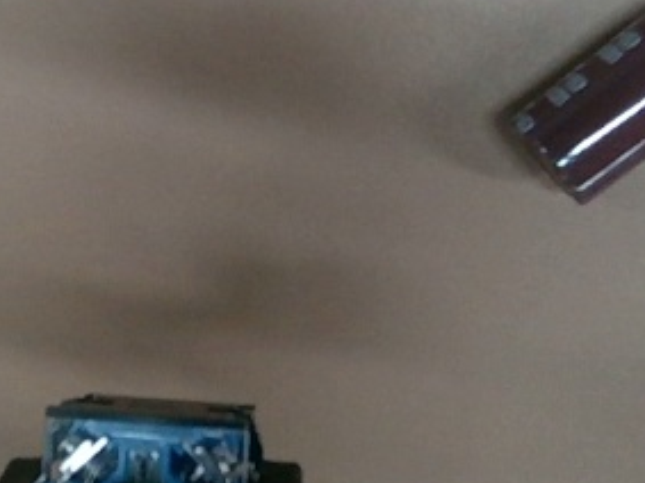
Camera-to-surface at (67,377) range? Answer in cm. 27.8 cm
what is distance of the surface at (484,215) to the camera
Answer in cm. 26.3 cm
Which is closest to the camera between the surface at (74,465) and the surface at (311,463)? the surface at (74,465)
How far is the surface at (472,124) from where the picture was taken? Answer in cm. 25.4 cm
How far apart, point to point, are the surface at (151,279) and the surface at (472,124)? Answer in cm. 10.5 cm
Need depth of the surface at (151,279) from the camera. Answer in cm. 26.7 cm
